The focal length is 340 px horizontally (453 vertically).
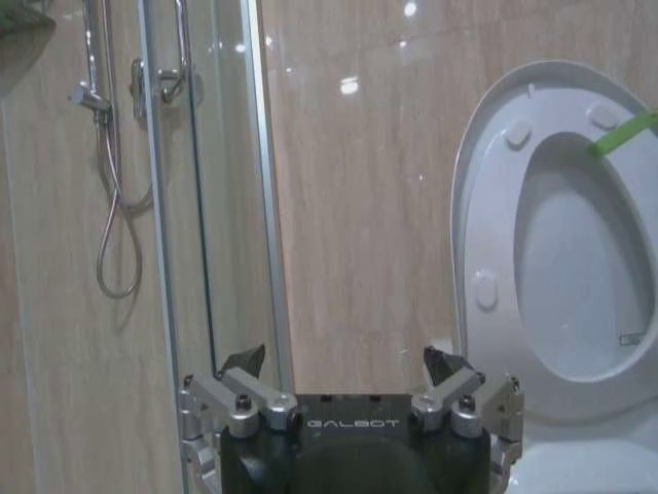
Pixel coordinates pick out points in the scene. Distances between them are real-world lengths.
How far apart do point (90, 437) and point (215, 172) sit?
2.747 ft

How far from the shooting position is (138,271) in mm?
1027

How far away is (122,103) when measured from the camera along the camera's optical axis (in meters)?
1.05

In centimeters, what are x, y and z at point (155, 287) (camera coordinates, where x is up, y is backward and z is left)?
(-8.0, -100.5, 52.2)

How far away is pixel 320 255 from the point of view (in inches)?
37.80

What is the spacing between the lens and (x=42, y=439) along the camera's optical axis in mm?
1070

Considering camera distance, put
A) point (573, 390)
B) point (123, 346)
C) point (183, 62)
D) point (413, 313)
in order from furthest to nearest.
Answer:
point (123, 346), point (413, 313), point (183, 62), point (573, 390)

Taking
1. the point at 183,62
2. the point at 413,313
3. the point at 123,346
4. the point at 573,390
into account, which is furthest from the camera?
the point at 123,346

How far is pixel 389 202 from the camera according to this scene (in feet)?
3.06

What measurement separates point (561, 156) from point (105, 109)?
1.20 meters

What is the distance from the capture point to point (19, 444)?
108.0cm

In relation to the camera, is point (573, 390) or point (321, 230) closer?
point (573, 390)

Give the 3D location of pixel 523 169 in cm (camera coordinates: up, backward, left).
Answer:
(11.2, -59.7, -34.9)

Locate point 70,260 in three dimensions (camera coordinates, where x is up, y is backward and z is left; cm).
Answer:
(-2.1, -107.1, 83.0)

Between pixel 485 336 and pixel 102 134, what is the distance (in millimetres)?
1130

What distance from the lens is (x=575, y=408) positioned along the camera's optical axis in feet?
1.64

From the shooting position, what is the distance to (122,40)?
1.05 meters

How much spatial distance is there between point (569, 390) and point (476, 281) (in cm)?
17.7

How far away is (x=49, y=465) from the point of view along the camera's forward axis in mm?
1063

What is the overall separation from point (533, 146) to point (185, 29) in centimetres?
65.0

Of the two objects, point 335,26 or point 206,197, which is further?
point 335,26

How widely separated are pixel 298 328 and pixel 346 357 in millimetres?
150

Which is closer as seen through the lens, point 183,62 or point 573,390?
point 573,390
